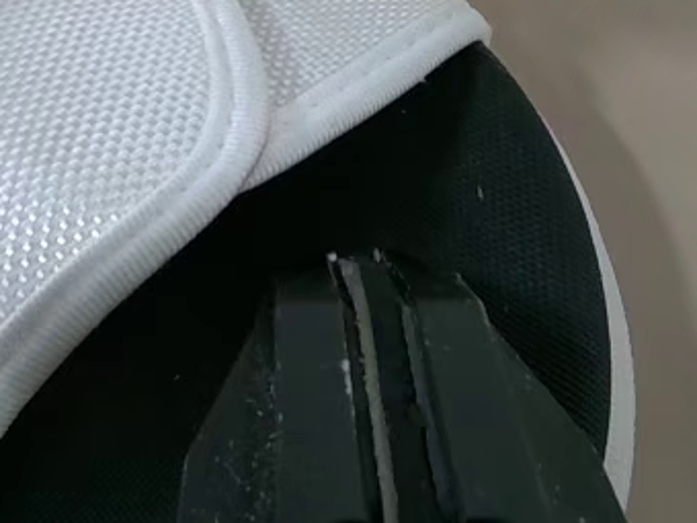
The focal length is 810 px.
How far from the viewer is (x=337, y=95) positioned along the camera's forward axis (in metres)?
0.09

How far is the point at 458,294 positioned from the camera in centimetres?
7.7

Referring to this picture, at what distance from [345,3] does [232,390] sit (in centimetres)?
5.5

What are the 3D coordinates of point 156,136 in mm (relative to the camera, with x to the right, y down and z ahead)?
(-21, -14, 86)

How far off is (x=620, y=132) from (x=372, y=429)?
85 millimetres

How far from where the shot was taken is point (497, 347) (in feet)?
0.23

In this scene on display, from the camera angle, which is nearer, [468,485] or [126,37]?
[468,485]

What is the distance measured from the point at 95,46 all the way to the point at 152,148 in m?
0.02

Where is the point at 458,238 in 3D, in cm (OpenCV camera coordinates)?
(1.3, -0.3, 10.0)

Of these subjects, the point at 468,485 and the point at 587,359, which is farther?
the point at 587,359

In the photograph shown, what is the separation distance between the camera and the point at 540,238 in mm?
100

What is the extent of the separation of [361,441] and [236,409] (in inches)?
0.46

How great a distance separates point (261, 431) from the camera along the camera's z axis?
0.06 m

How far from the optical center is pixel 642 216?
124mm

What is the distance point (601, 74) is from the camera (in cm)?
13.5

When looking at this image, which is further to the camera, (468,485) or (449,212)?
(449,212)

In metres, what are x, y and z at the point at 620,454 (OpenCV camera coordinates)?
(0.030, 0.022, 0.094)

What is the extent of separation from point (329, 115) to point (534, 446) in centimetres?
4.6

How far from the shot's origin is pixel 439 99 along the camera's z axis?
108 mm

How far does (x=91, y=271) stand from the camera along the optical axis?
81mm
